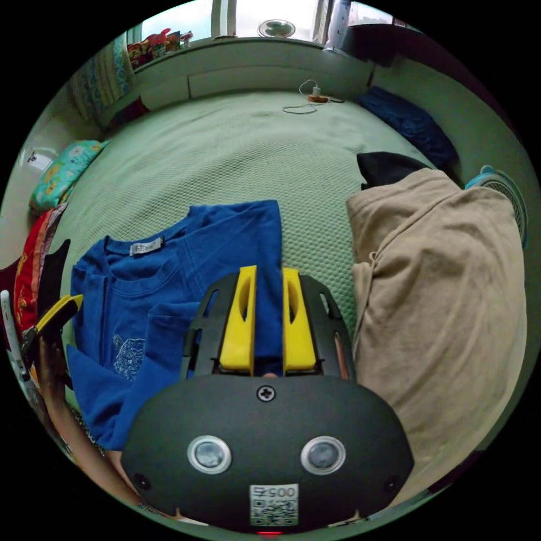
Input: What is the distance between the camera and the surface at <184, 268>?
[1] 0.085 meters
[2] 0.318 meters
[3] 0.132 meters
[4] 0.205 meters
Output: 4
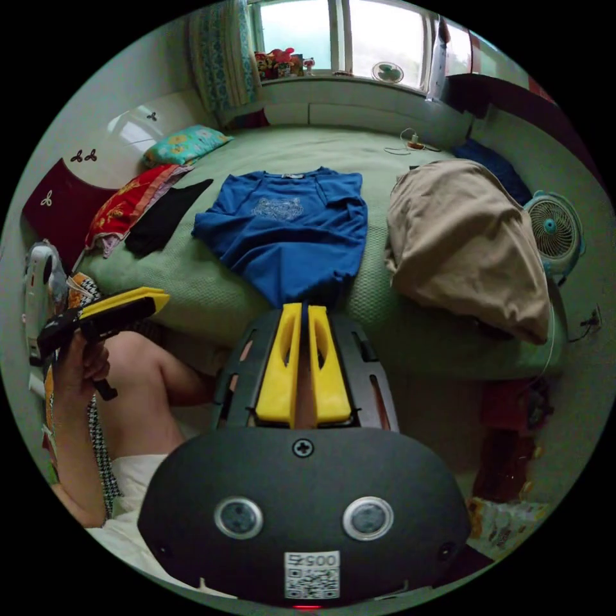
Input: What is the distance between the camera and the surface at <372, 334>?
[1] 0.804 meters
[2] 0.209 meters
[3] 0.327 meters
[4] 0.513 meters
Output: 3
